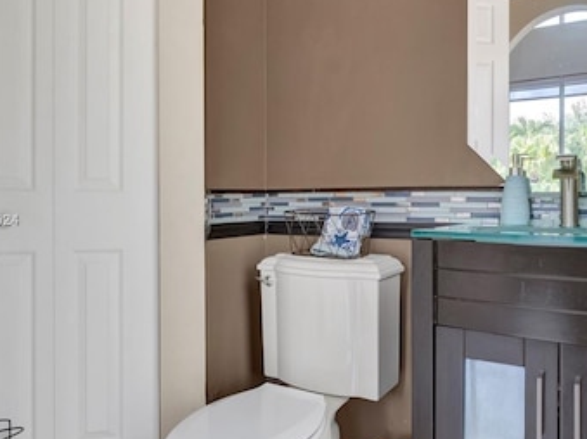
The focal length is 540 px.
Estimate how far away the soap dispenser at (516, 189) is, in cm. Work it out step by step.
Endpoints: (516, 153), (516, 226)
True span ≈ 21.3 cm
Span in pixels = 226 − 153 = 73 px
Depth = focal length × true span ÷ span in pixels = 540 × 21.3 ÷ 73 = 157.6 cm
